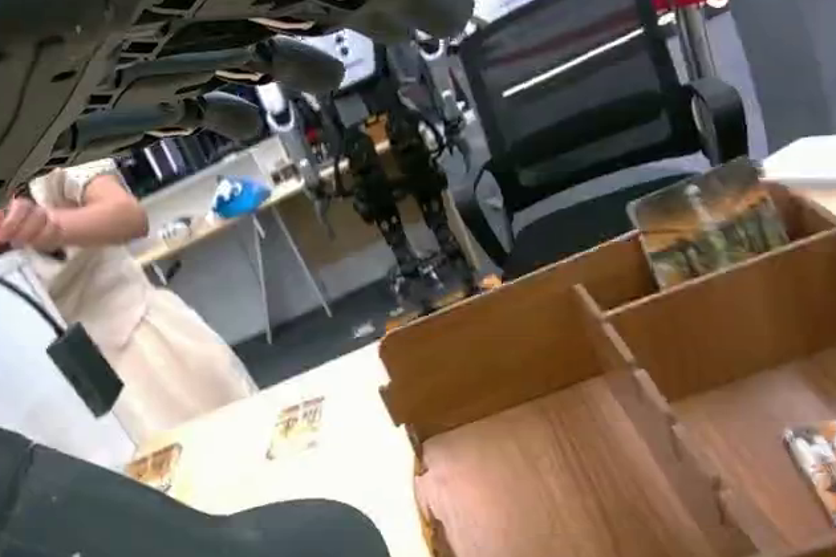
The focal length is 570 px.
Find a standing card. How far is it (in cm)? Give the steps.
Pixel: (705, 223)
Endpoints: (642, 247), (769, 198)
Size in pixels = √((769 - 642)² + (247 - 198)²) = 136 px
Real size ≈ 5.6 cm
Distance = focal length × real size / size in pixels = 570 × 5.6 / 136 = 23.5 cm
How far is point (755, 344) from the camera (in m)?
0.24
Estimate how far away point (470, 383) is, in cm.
28.7
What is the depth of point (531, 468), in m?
0.26
